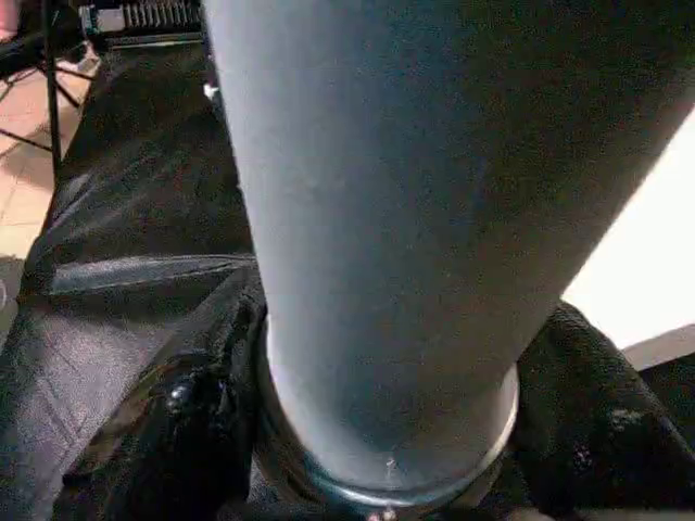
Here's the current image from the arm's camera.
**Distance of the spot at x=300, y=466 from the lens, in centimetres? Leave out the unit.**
8.5

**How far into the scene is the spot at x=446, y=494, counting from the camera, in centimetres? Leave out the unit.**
8.3

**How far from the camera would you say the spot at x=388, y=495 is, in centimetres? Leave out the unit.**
8.3

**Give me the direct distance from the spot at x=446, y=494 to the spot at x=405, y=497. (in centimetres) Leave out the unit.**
0.8

